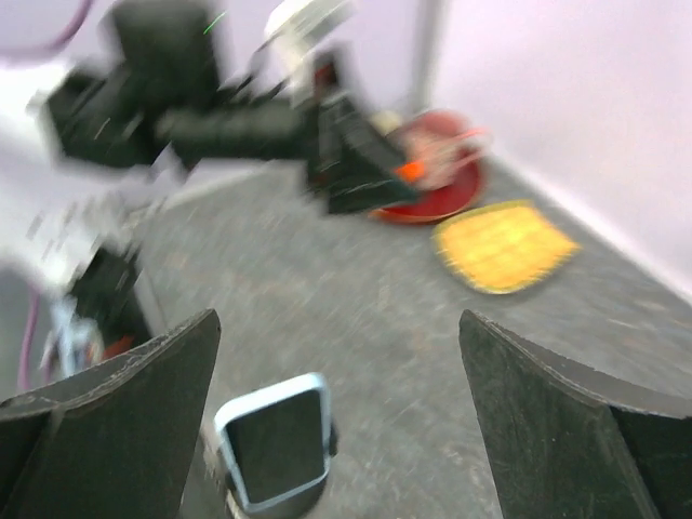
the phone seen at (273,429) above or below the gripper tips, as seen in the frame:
below
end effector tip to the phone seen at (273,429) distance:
17.1 cm
